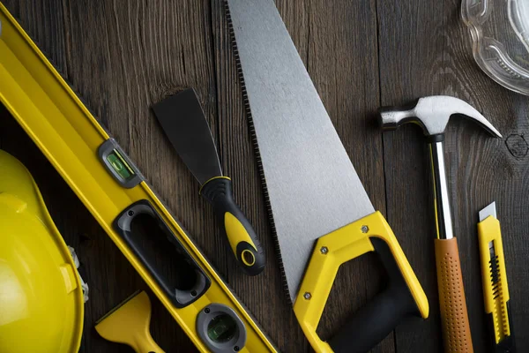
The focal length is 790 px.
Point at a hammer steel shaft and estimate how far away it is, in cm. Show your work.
Pixel: (441, 191)
Opposite edges: (435, 141), (445, 238)
Span in the image = sqrt((445 - 435)^2 + (238 - 141)^2) = 98 px
Real span: about 10.4 cm
Distance = focal length * real span / span in the image = 790 * 10.4 / 98 = 83.8 cm
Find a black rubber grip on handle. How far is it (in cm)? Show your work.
Pixel: (159, 253)
Opposite edges: (125, 209), (197, 298)
Span in the image = sqrt((197 - 125)^2 + (298 - 209)^2) = 114 px
Real span: about 12.2 cm
Distance = focal length * real span / span in the image = 790 * 12.2 / 114 = 84.5 cm
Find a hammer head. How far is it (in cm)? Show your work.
Pixel: (433, 115)
Opposite edges: (379, 114), (484, 116)
Span in the image = sqrt((484 - 379)^2 + (116 - 114)^2) = 105 px
Real span: about 11.1 cm
Distance = focal length * real span / span in the image = 790 * 11.1 / 105 = 83.5 cm
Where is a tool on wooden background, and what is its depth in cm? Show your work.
Pixel: (209, 175)
Opposite edges: (170, 97), (257, 274)
Span in the image = sqrt((257 - 170)^2 + (274 - 97)^2) = 197 px
Real span: about 21.3 cm
Distance = focal length * real span / span in the image = 790 * 21.3 / 197 = 85.4 cm
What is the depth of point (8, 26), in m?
0.828
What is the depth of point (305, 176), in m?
0.859
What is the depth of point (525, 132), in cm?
87.8
